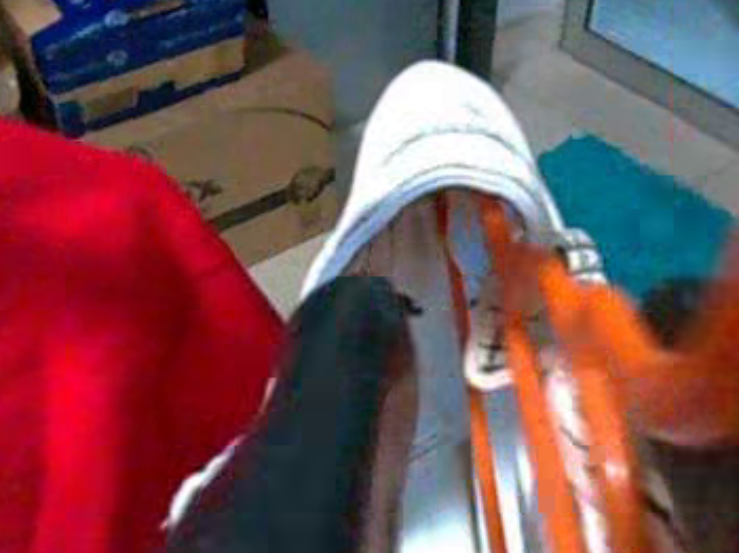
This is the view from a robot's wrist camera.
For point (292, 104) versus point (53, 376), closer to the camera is point (53, 376).
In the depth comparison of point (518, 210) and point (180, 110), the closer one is point (518, 210).
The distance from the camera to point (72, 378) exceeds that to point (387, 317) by 0.186m.
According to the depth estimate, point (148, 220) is 0.273m from the camera.
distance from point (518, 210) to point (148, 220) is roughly 0.164m
